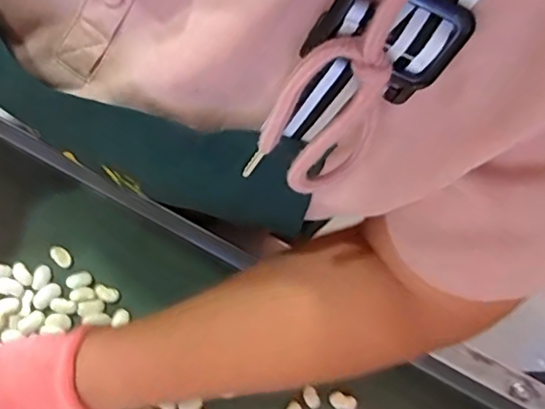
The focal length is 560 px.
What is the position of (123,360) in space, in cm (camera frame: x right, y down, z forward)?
(-8.8, 9.2, 31.6)

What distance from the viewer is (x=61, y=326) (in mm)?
407

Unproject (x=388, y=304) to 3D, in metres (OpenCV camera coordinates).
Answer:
(0.057, 0.053, 0.315)

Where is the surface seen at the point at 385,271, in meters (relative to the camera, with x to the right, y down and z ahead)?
(0.057, 0.036, 0.325)

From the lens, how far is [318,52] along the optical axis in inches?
7.43

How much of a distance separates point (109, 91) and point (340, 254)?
0.557 feet

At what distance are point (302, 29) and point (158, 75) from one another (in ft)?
0.182

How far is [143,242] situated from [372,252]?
19.6 centimetres

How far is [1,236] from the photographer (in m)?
0.415

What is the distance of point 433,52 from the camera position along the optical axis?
19.0 cm

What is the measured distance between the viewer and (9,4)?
0.709 feet

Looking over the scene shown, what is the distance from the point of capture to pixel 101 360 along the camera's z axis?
31.5 centimetres

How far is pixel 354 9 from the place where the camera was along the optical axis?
0.616 ft

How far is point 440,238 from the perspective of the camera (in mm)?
269

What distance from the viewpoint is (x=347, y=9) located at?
0.617ft

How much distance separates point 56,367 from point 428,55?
0.256 meters

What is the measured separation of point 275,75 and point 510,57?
0.075m
